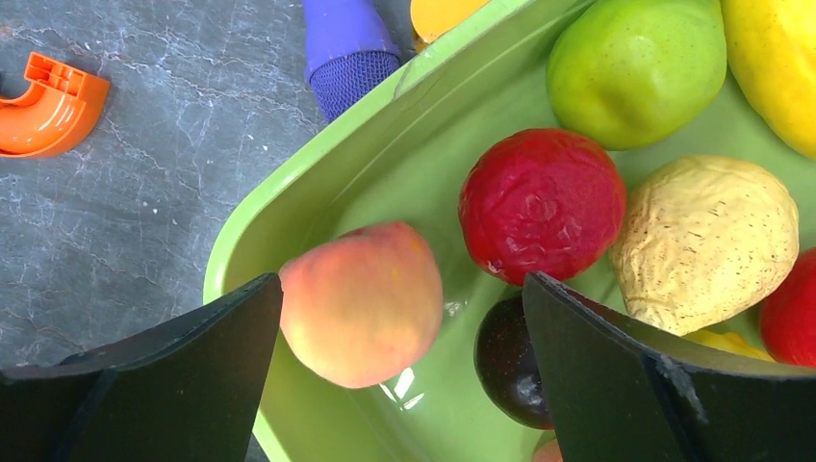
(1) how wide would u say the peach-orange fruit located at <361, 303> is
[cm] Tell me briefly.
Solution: The peach-orange fruit located at <361, 303> measures 7.4 cm across.
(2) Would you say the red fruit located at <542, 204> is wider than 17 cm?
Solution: no
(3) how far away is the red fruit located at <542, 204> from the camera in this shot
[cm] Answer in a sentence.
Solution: From the lens, the red fruit located at <542, 204> is about 16.7 cm away.
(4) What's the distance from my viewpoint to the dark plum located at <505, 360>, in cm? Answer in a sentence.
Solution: The distance between the lens and the dark plum located at <505, 360> is 19.0 cm.
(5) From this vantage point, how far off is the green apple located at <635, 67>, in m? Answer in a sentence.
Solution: The green apple located at <635, 67> is at a depth of 0.167 m.
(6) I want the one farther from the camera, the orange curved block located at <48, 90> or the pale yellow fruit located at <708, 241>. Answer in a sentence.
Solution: Of the orange curved block located at <48, 90> and the pale yellow fruit located at <708, 241>, the one sitting further away is the orange curved block.
